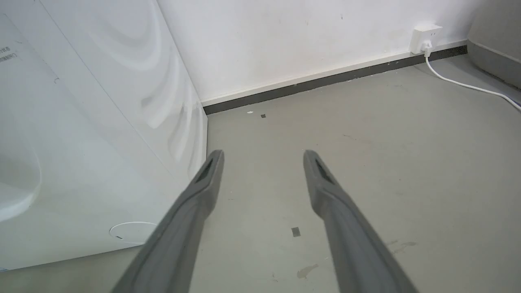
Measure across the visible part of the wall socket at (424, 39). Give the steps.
Physical size ≈ 9.9 cm
Edge pixels: (412, 36), (437, 42)
Apparent size = √((437 - 412)² + (42 - 36)²) = 26 px
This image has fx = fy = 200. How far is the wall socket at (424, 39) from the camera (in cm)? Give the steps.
Distance from the camera = focal length · physical size / apparent size = 200 · 9.9 / 26 = 76.2 cm
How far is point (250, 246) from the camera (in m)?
0.454
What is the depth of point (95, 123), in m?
0.231
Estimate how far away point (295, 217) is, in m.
0.482
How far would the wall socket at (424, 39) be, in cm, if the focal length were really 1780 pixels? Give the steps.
Distance from the camera = focal length · physical size / apparent size = 1780 · 9.9 / 26 = 677.8 cm
